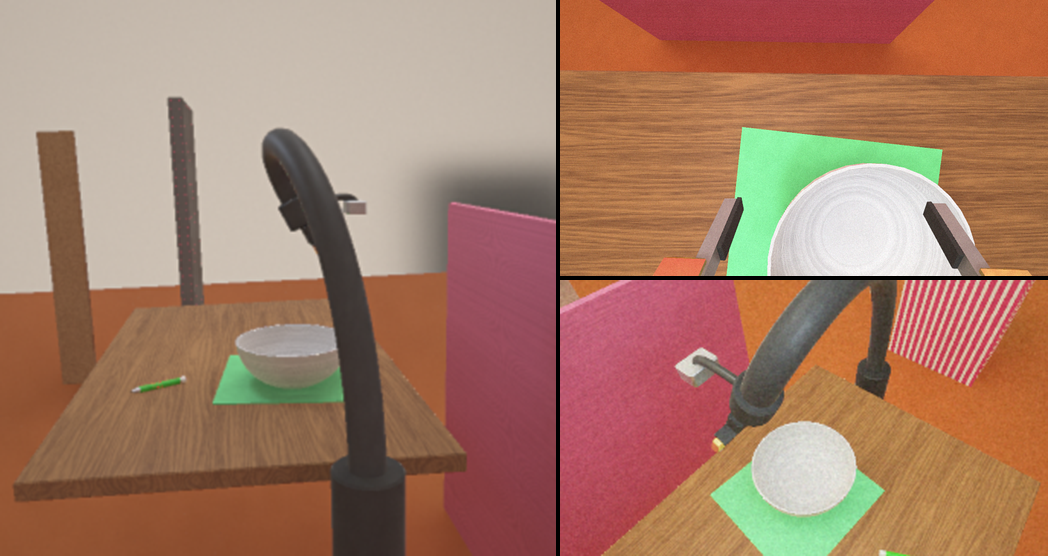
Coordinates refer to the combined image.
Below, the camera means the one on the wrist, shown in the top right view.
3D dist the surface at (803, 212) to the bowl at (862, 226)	81 mm
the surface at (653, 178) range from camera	285 mm
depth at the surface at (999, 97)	291 mm
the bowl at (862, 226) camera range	286 mm
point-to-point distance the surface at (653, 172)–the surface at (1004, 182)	451 mm
